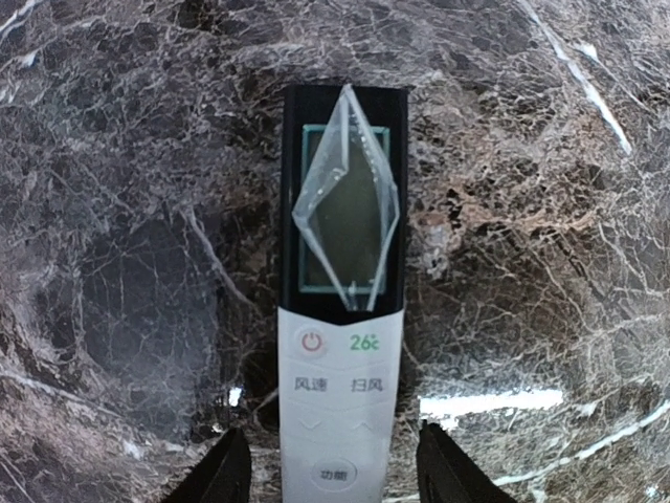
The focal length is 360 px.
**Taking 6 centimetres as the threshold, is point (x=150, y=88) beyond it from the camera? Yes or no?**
Yes.

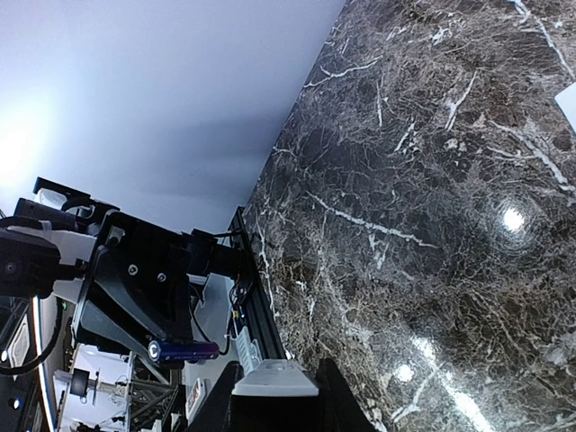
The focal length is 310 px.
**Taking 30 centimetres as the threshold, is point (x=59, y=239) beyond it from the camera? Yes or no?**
No.

